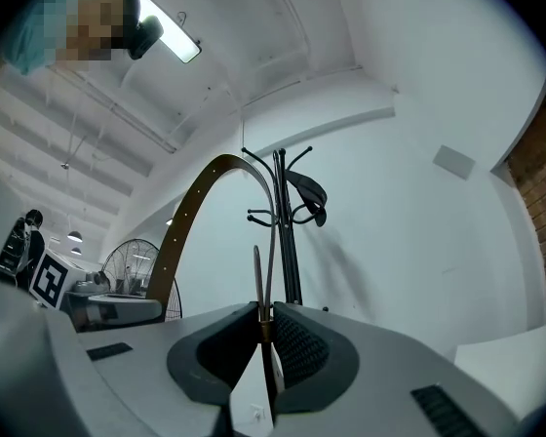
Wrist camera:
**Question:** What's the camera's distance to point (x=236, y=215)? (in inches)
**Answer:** 40.5 inches

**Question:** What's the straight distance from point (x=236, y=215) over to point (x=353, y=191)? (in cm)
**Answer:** 76.0 centimetres

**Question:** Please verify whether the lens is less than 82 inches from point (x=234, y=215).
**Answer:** yep

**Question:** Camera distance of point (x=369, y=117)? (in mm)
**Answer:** 855 millimetres

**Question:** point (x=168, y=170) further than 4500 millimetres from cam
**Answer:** nope

